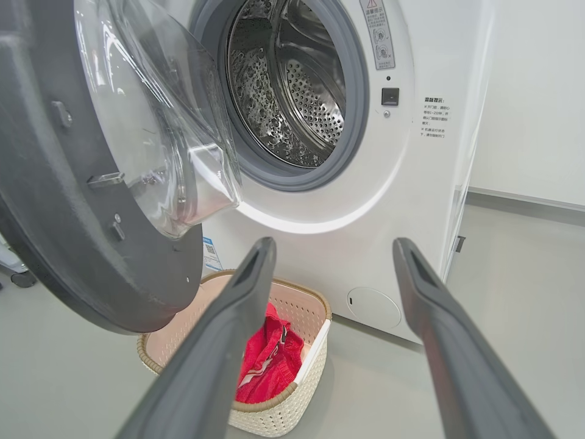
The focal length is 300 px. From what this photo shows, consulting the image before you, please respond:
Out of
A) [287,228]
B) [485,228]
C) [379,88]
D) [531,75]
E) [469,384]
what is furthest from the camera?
[485,228]

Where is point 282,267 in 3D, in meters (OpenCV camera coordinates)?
(-0.022, 0.102, 0.641)

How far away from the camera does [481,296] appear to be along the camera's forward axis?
2.142ft

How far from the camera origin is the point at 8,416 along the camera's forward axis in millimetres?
574

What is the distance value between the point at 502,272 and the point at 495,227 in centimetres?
21.7

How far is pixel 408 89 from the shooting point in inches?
13.49

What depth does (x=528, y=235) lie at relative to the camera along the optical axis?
0.810 metres

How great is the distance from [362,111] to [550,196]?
81.7 cm

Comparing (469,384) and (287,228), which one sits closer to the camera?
(469,384)

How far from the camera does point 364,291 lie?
546 millimetres

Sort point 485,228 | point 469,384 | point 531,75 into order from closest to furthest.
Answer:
point 469,384 → point 531,75 → point 485,228

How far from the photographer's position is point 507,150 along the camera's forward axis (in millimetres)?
834

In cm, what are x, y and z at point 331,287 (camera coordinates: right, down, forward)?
(7.5, 13.4, 59.0)

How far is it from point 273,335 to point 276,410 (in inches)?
4.76

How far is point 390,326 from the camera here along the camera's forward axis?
1.835ft

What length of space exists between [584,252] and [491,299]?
13.99 inches

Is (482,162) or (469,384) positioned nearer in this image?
(469,384)

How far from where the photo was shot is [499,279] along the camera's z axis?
0.686m

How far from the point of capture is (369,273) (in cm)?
51.3

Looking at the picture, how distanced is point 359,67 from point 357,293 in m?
0.384

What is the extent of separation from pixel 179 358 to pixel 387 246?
17.12 inches

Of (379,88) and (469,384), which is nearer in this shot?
(469,384)

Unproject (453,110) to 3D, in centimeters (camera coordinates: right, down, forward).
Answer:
(17.8, -12.1, 31.5)
